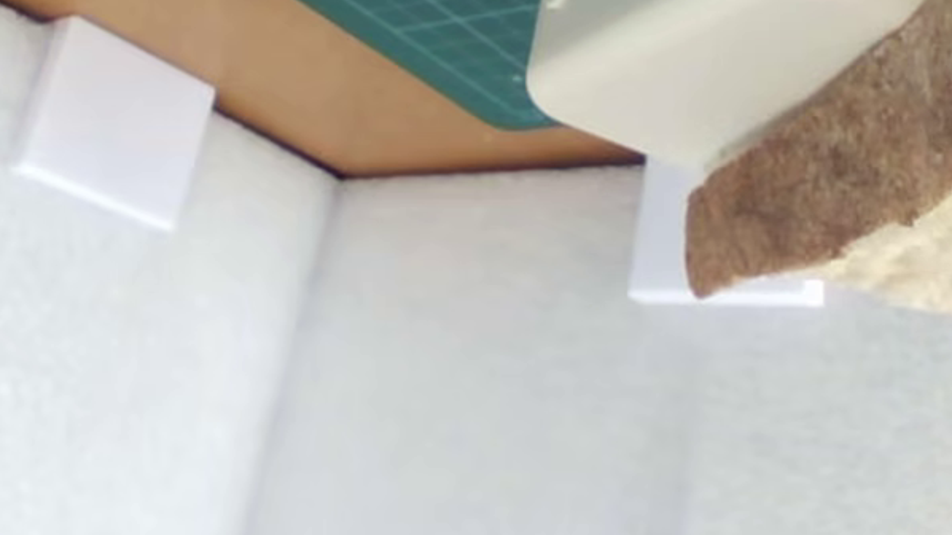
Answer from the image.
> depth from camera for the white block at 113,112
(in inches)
19.4
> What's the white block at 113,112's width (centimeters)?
7.7
